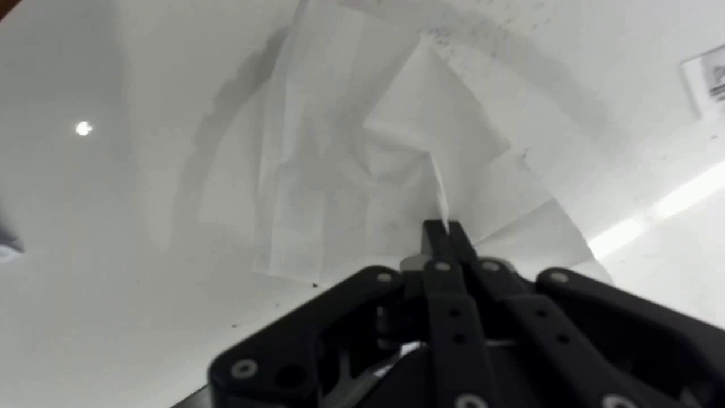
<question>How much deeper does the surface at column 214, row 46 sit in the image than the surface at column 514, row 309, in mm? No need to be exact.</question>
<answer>About 92 millimeters</answer>
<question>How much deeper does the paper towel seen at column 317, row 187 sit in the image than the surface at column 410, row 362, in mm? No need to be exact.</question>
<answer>About 96 millimeters</answer>
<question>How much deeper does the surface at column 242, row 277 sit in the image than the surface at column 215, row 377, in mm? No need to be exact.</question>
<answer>About 125 millimeters</answer>
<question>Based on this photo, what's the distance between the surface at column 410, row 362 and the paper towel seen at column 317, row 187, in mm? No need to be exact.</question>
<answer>About 109 millimeters</answer>
